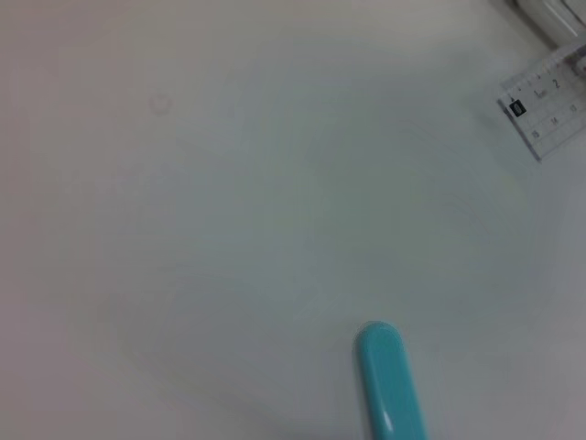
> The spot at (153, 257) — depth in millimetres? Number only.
183
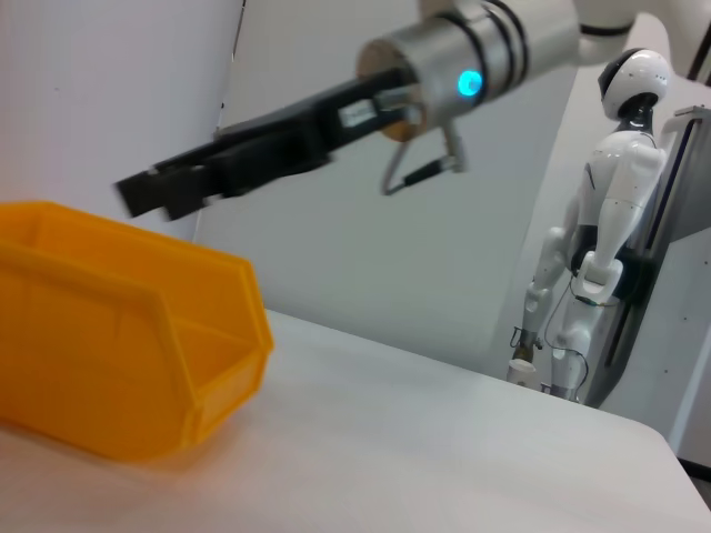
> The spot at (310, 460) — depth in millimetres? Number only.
493
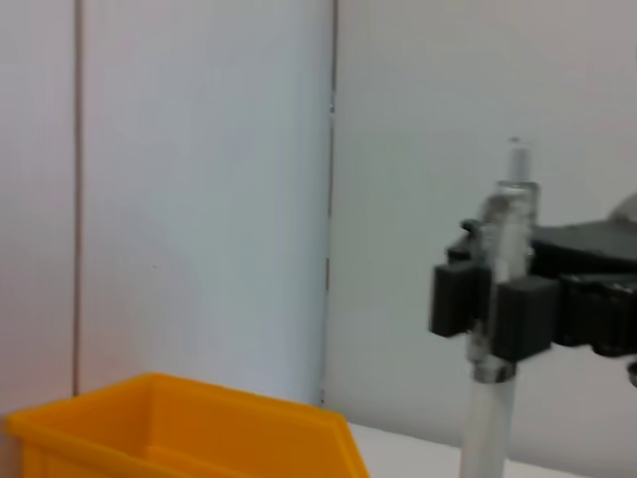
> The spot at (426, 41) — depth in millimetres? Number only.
745
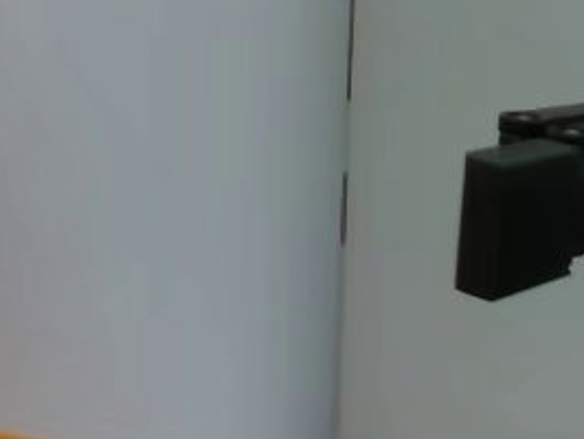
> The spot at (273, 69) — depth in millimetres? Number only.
736
